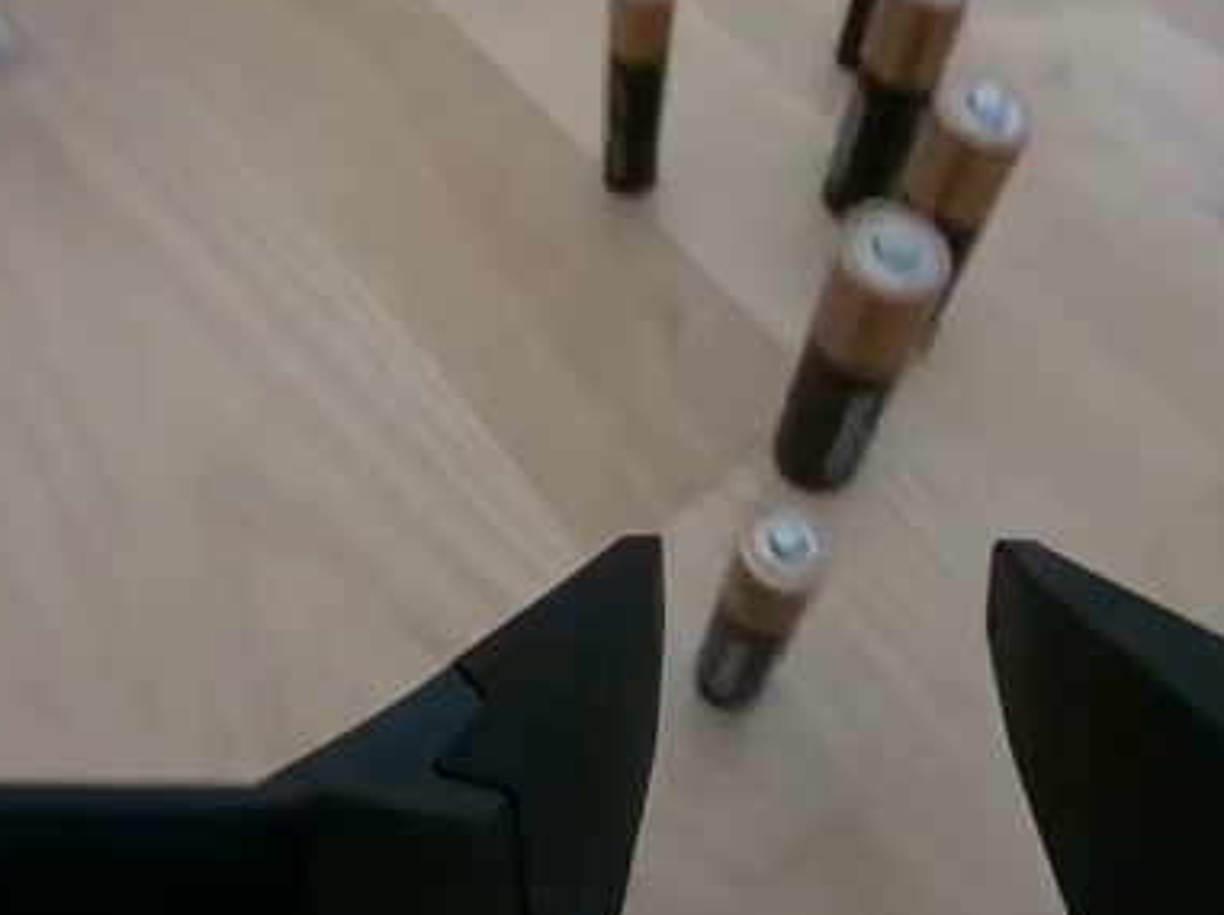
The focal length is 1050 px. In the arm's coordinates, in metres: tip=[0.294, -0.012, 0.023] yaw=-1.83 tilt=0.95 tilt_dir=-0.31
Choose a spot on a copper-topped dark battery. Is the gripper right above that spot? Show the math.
Copper-topped dark battery: at (891, 268)
Spot straight below the gripper: (820, 616)
Offset right in the image ≈ 0.006 m
Offset up in the image ≈ 0.035 m
Image right, in the arm's axes = (cos(yaw), sin(yaw)) = (cos(-1.83), sin(-1.83)) = (-0.256, -0.967)
Image up, in the arm's axes = (-sin(yaw), cos(yaw)) = (0.967, -0.256)
Move = offset right × image right + offset up × image up = 0.006 × (-0.256, -0.967) + 0.035 × (0.967, -0.256) = (0.032, -0.015) m
Target = tip + move = (0.294, -0.012) + (0.032, -0.015) = (0.326, -0.027) m
Distance to move = √(0.032² + (-0.015)²) = 0.035 m
Lined up (within 0.02 m)? 0.035 ≥ 0.02, so no
